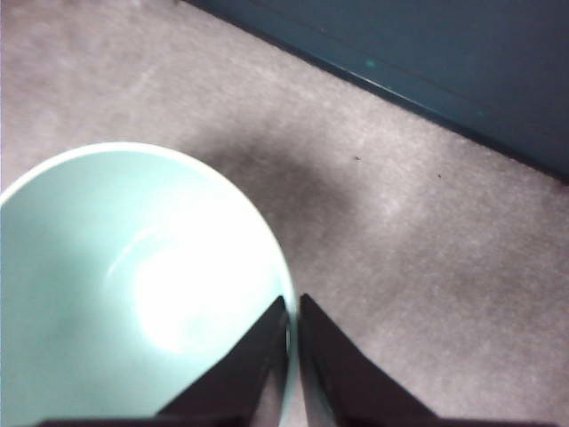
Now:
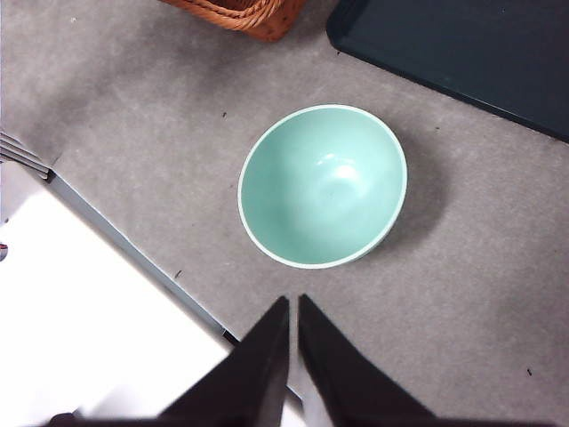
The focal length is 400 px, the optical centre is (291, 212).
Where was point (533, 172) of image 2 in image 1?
[526, 248]
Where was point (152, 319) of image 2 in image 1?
out of view
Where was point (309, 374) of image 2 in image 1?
on the gripper
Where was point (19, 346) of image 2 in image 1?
out of view
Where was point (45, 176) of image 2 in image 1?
out of view
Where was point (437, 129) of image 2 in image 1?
[357, 160]
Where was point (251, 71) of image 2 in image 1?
[22, 37]
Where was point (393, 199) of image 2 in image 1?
hidden
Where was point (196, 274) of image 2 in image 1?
out of view
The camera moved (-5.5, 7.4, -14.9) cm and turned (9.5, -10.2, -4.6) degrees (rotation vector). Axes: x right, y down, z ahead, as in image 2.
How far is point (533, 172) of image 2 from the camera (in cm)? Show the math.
Match in image 1: (526, 248)
Lens distortion: small
Without the rotation = (526, 248) rotated by (-9.5, 10.2, 4.6) degrees = (638, 352)
Shift in y = 352 - 172 = 180 px
Pixels from centre = 352 - 212 = 140 px
Depth = (focal length * move down - pixels from centre * move ahead) / shift = (400 * 7.4 - 140 * (-14.9)) / 180 = (2960 - (-2086)) / 180 = 5046 / 180 = 28.0 cm
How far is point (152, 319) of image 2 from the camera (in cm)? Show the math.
Match in image 1: out of view, so can't triangulate
Estimated depth ~ 35.1 cm
